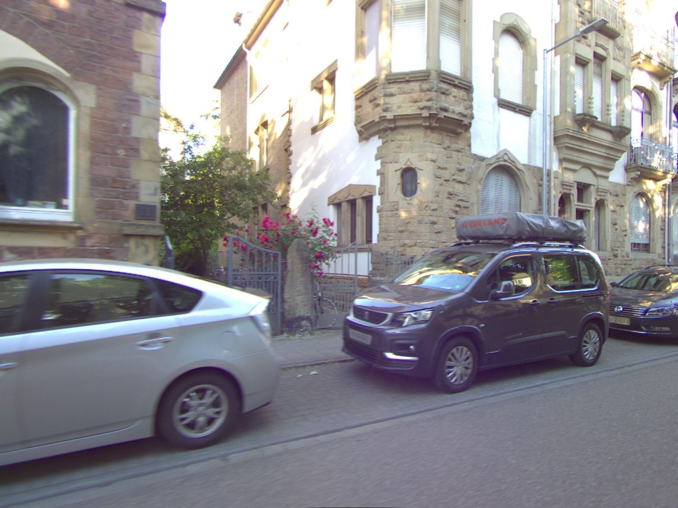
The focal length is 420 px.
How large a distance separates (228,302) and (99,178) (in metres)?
4.05

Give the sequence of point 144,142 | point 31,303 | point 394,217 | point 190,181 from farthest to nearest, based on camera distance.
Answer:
1. point 190,181
2. point 394,217
3. point 144,142
4. point 31,303

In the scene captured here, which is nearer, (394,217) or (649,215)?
(394,217)

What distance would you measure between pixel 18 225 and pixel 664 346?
1059 centimetres

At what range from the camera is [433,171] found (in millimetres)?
9686

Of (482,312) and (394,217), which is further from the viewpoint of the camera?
(394,217)

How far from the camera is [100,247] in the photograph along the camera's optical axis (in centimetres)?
644

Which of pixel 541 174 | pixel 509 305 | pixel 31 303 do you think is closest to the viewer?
pixel 31 303

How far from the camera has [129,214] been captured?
21.8 ft

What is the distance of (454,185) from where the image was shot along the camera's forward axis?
10.1 meters

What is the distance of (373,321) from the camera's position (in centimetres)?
507

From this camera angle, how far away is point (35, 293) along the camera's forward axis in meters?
3.07

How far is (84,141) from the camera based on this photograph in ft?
20.8

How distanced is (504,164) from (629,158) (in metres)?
6.92

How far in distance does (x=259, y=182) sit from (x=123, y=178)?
9101 mm

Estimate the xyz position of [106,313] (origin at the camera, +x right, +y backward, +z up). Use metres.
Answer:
(-1.99, -3.67, -0.49)

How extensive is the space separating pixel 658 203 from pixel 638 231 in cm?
141

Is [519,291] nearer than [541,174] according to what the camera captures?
Yes

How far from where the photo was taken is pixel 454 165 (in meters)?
10.1

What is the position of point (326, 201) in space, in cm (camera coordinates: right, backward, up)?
(-37, -1253, 151)

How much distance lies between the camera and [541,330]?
19.1ft

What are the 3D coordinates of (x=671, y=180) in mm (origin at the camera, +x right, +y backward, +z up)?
(12695, -15432, 2700)

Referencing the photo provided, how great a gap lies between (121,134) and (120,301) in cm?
320
